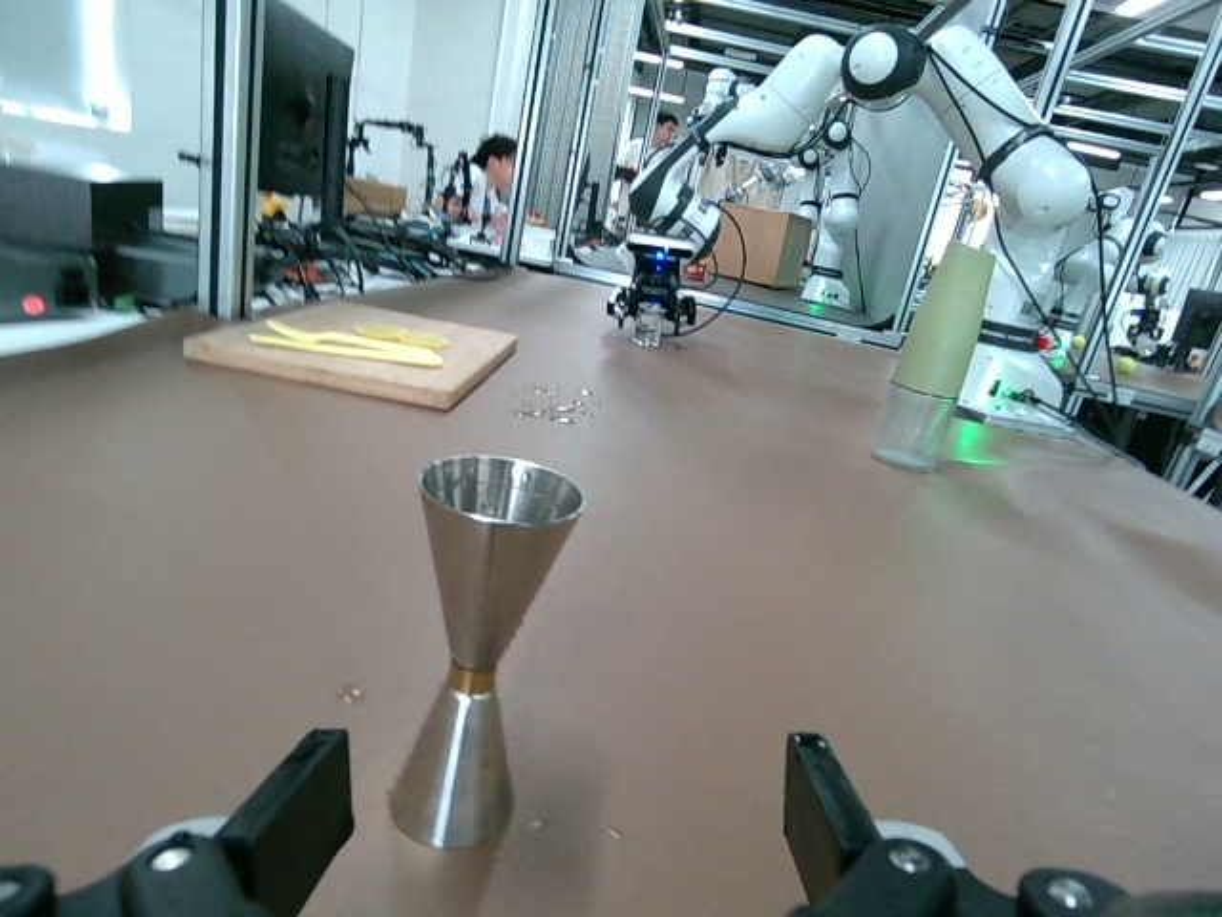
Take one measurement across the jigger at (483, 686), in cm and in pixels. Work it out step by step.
Real span ~ 12.4 cm
Edges: (469, 844), (504, 456)
Span in pixels = sqrt((504 - 469)**2 + (844 - 456)**2) = 390 px
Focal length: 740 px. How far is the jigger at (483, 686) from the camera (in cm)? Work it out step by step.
Distance = focal length * real span / span in pixels = 740 * 12.4 / 390 = 23.5 cm
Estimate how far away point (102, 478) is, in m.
0.410
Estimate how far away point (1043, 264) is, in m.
1.136
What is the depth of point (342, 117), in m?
1.408
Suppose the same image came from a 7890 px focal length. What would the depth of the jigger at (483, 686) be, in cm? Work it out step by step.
Distance = focal length * real span / span in pixels = 7890 * 12.4 / 390 = 250.9 cm
